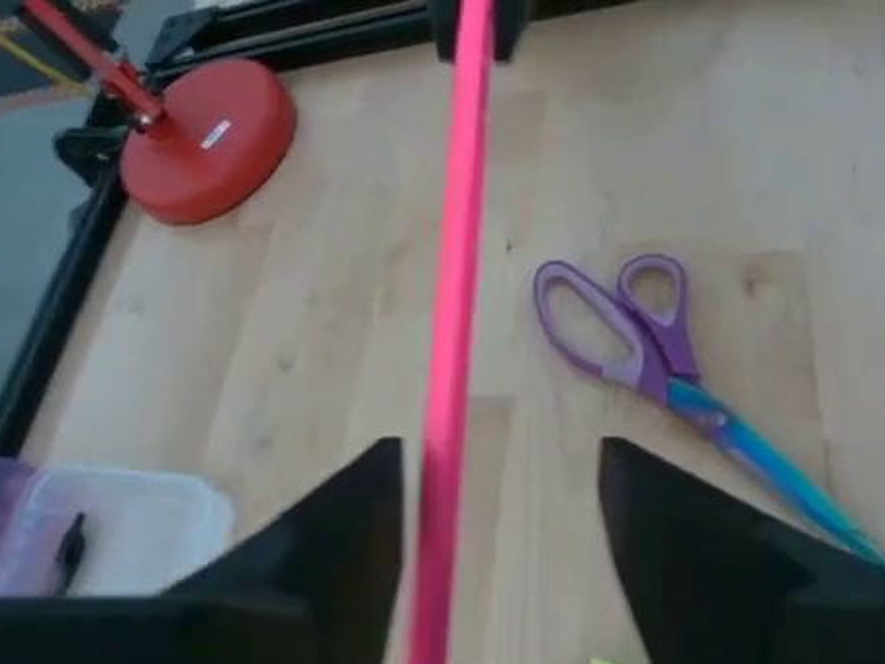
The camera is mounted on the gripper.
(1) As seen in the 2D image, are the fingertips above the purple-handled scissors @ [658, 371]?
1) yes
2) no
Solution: 2)
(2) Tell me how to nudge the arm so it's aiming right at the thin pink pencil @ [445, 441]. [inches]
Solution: left: 0.4 inches; up: 0.1 inches
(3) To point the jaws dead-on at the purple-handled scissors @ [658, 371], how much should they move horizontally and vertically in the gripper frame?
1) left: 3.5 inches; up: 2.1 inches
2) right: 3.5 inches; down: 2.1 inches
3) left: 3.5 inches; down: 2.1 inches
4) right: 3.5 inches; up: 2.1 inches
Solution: 2)
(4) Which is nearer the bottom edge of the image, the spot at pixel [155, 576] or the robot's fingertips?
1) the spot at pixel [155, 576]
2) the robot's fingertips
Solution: 1)
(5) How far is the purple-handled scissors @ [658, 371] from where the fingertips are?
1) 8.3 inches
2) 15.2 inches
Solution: 1)
